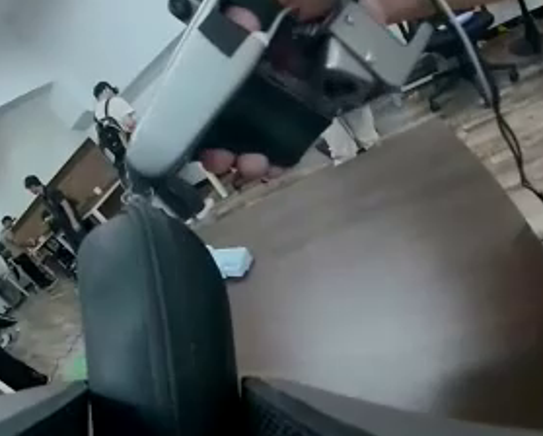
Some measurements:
Do you think the point at column 366, row 187 or the point at column 96, row 12 is closer to the camera?
the point at column 366, row 187
depth of the point at column 26, row 18
2.13 m
What's the difference between how far the point at column 133, row 45 is and how far the point at column 343, row 357 is from the camera?
2.18 m
So how far is the point at column 26, row 18 from the point at column 57, row 378?
3.83 m
Between the point at column 76, row 170 and the point at column 57, row 378, which is nearer the lens?
the point at column 57, row 378
